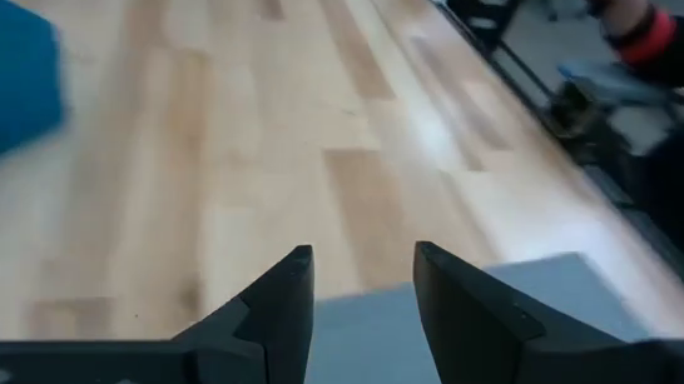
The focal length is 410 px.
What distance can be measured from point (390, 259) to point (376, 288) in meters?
0.03

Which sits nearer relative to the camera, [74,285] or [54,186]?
[74,285]

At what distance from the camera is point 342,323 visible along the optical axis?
221mm

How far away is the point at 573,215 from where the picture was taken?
33.8 cm

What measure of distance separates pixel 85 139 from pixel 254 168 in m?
0.12

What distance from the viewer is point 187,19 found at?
16.93 inches

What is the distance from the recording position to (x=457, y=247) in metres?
0.28

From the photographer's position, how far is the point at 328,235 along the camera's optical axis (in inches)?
10.46

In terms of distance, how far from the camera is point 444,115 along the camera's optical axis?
1.322ft

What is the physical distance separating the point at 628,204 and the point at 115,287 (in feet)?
1.29

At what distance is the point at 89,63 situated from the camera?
0.34 m

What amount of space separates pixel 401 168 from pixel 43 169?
0.25 meters

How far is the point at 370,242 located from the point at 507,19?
0.72 m

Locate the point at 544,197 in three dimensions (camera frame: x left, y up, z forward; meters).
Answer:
(-0.169, -0.004, 0.347)

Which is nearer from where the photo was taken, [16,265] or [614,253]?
[16,265]

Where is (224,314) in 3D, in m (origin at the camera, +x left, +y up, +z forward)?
(0.019, -0.020, 0.066)

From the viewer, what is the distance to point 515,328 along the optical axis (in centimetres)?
6.3

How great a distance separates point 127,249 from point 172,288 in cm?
3.8

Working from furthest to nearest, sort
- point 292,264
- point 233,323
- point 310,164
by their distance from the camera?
point 310,164
point 292,264
point 233,323

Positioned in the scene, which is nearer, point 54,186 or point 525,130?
point 54,186

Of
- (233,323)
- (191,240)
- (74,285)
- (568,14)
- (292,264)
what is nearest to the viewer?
(233,323)

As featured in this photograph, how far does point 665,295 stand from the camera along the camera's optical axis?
11.70 inches

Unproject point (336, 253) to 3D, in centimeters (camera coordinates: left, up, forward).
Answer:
(0.4, -3.9, 25.7)
